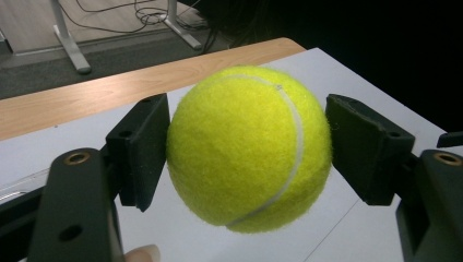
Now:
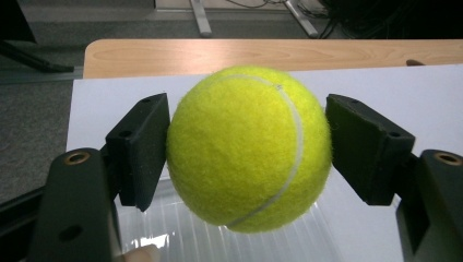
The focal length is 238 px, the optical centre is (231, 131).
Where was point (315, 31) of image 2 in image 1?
[198, 43]
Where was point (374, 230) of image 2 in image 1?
[168, 248]
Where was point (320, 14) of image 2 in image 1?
[200, 26]
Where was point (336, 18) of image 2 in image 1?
[216, 26]
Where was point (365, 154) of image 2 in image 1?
on the gripper
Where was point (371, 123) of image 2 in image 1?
on the gripper
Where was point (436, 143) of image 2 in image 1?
hidden
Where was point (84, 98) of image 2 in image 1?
out of view
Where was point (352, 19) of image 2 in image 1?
[227, 26]
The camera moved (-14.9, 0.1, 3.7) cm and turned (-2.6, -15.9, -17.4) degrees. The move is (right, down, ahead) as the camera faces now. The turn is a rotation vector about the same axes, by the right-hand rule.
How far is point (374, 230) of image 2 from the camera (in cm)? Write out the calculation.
In image 1: (168, 248)
Lens distortion: small
With the camera's turn undone = (168, 248) rotated by (2.6, 15.9, 17.4) degrees = (207, 217)
Parallax in x = 207 - 374 = -167 px
Pixels from centre = 207 - 231 = -24 px
Depth = (focal length * move right - pixels from centre * move ahead) / parallax = (238 * (-14.9) - (-24) * 3.7) / (-167) = (-3546.2 - (-88.8)) / (-167) = -3457.4 / (-167) = 20.7 cm
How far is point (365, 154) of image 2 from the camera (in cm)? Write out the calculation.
In image 1: it moves with the camera, so can't triangulate
Estimated depth: about 8.0 cm
